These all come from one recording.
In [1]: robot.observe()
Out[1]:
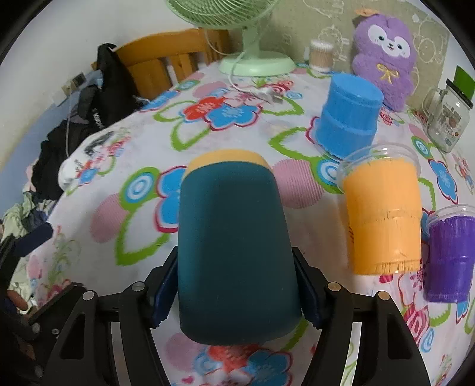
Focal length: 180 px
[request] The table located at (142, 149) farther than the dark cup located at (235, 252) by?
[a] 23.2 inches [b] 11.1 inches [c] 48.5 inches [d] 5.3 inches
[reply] d
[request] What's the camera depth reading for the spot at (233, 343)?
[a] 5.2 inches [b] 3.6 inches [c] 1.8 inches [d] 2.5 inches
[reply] d
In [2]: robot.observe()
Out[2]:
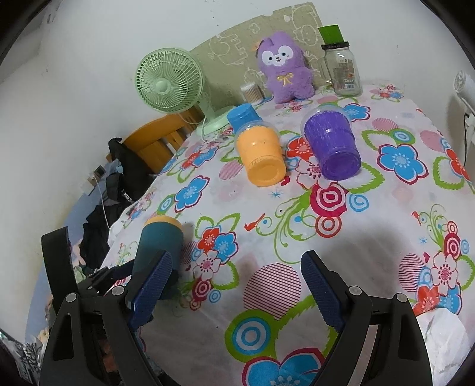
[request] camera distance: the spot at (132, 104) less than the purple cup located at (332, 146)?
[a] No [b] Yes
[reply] a
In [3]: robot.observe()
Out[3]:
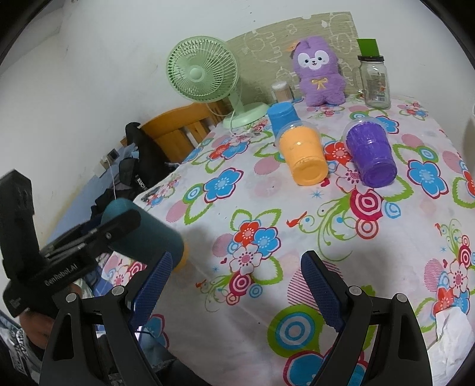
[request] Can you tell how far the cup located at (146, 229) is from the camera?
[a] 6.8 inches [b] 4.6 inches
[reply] a
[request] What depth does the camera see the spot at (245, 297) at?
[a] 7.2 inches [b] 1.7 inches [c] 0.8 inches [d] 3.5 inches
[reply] a
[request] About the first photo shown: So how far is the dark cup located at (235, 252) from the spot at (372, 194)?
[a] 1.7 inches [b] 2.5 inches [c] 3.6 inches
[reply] c
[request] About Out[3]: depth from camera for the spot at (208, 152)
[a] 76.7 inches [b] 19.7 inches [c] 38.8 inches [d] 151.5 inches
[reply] b
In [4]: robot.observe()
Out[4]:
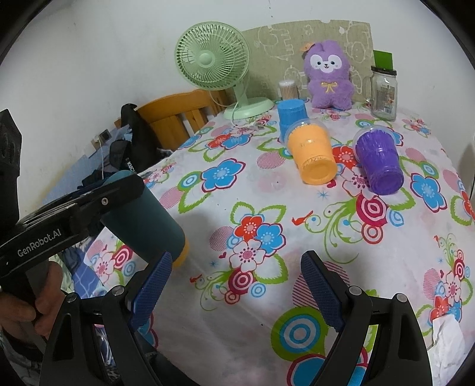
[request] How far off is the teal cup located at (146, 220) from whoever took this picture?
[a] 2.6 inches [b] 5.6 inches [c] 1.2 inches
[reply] b
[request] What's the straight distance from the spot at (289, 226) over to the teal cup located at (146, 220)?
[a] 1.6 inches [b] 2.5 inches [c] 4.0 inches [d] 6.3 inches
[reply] d
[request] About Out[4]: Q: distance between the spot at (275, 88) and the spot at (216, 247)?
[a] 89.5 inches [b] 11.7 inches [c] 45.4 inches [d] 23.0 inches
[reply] d
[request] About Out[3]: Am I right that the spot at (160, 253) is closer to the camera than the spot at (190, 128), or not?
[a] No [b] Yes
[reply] b
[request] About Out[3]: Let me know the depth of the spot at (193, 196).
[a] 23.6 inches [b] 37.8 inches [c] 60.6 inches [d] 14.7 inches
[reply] d
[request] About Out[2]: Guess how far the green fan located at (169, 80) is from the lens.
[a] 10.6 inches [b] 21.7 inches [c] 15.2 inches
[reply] c
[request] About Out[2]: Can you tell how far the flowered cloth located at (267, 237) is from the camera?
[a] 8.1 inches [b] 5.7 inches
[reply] a
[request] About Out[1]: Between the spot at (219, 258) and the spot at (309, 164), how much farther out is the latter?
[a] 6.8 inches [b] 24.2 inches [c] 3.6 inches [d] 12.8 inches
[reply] c
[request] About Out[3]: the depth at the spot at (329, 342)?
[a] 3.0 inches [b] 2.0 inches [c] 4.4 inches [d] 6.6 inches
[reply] c
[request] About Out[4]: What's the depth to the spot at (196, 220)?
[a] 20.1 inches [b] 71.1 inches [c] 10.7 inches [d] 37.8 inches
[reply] c
